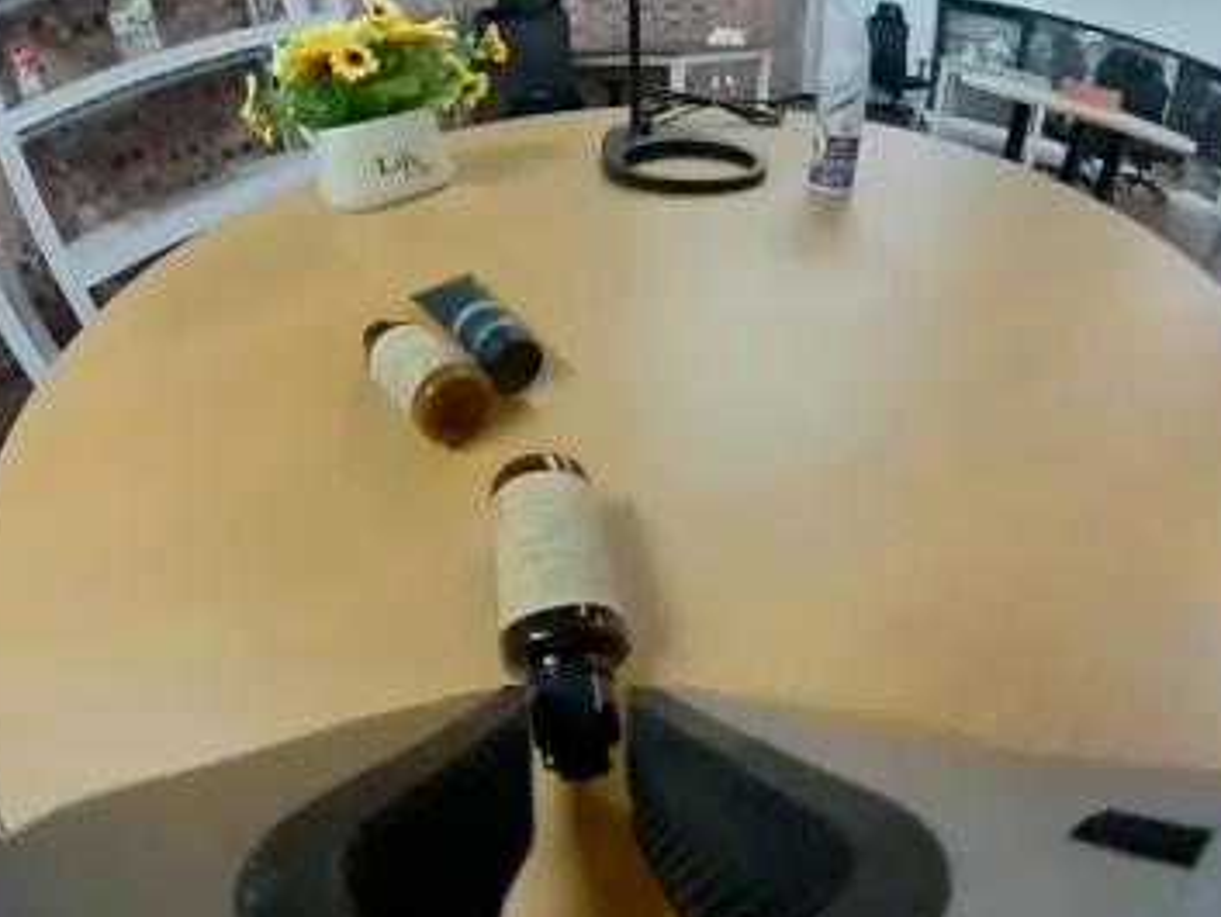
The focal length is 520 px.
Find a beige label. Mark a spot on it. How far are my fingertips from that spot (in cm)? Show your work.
Where the fingertips would meet: at (601, 659), depth ≈ 11.0 cm
Beige label: at (548, 548), depth ≈ 12.7 cm
Ahead = object depth − fingertip depth = 12.7 − 11.0 = 1.7 cm
Right of the fingertips ≈ -1.2 cm
Down from the fingertips ≈ -2.1 cm
Distance = √(ahead² + right² + down²) = √(1.7² + (-1.2)² + (-2.1)²) = 3.0 cm
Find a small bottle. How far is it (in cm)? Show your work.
Pixel: (565, 634)
Edges: (499, 630), (617, 603)
Size in the image = √((617 − 499)² + (630 − 603)²) = 121 px
True size ≈ 2.9 cm
Depth = focal length × true size / size in the image = 520 × 2.9 / 121 = 12.5 cm
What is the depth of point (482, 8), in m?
2.00
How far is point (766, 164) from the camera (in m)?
0.43
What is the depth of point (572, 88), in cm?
227.5
